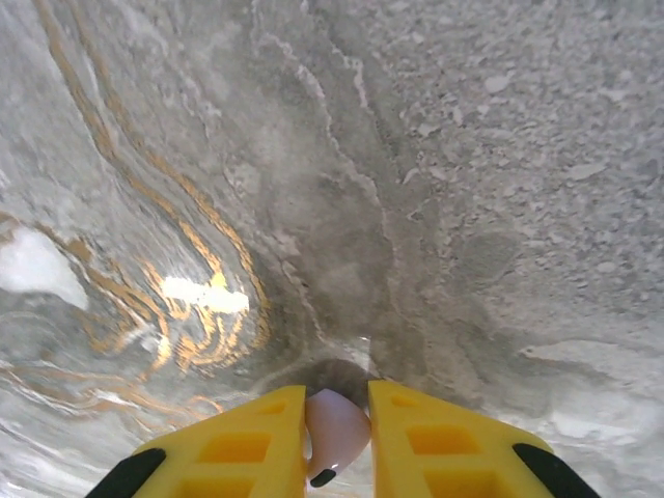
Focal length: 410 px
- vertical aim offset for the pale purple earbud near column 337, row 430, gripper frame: 0.1 cm down
